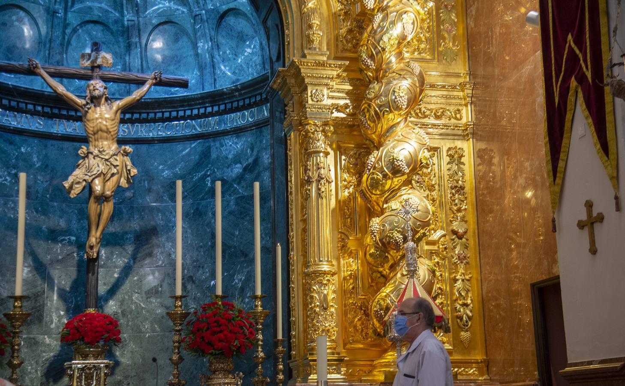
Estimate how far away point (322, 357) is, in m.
4.83
